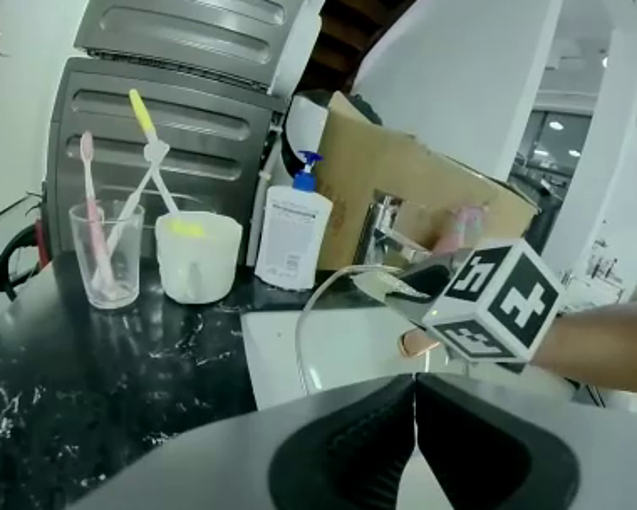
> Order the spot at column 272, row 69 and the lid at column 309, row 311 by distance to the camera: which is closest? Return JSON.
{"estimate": "lid at column 309, row 311"}
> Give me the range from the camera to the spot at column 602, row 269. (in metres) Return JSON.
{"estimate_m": 3.05}
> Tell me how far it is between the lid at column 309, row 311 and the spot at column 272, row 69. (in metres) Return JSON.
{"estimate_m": 0.54}
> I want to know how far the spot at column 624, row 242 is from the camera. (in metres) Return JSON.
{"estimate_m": 2.69}
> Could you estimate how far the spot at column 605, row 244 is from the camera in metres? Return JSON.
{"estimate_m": 3.05}
